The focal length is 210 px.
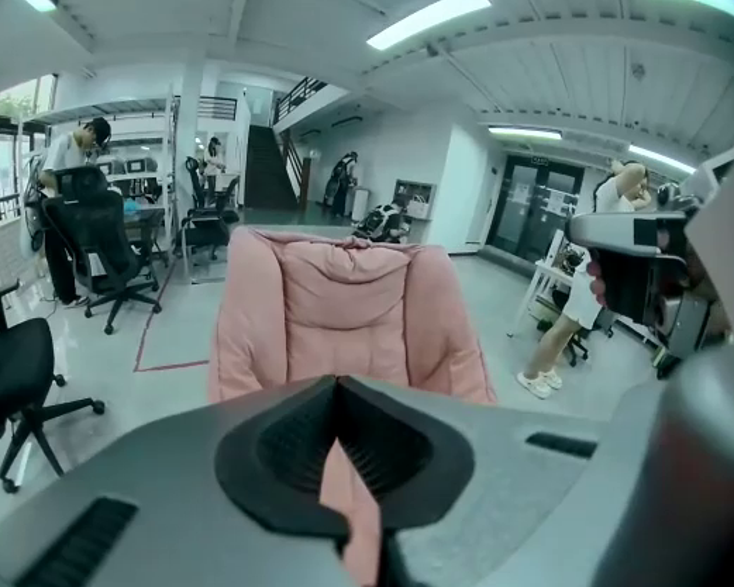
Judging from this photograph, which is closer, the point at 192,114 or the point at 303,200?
the point at 192,114

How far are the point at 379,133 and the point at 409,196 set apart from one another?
1608mm

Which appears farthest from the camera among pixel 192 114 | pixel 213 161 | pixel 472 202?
pixel 472 202

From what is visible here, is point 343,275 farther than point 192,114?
No

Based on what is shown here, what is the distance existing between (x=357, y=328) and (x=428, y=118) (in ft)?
13.372

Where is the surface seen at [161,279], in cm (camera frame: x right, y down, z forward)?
(-196.7, -9.6, 148.6)

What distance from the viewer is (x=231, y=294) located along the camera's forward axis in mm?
363

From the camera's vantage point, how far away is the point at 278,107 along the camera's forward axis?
4106mm

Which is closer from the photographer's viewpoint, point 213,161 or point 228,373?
point 228,373

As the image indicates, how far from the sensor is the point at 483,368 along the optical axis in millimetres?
511

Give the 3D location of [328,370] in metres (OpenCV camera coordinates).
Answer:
(-0.093, 0.199, 0.521)

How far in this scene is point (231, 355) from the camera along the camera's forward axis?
328 millimetres

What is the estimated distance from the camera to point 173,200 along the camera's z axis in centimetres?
179.1

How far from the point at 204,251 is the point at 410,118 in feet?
13.387

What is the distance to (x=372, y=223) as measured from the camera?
2.856 metres

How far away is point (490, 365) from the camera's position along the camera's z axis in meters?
1.589

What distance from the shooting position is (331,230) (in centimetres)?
361.1

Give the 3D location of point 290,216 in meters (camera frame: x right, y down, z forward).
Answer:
(-1.473, -1.523, 3.804)

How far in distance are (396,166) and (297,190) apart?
2608 millimetres

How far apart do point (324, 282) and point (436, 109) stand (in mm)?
4090

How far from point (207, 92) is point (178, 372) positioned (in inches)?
213.06

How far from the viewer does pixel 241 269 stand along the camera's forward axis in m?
0.388

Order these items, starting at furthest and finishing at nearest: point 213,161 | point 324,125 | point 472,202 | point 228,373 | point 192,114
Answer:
point 324,125 > point 472,202 > point 213,161 > point 192,114 > point 228,373
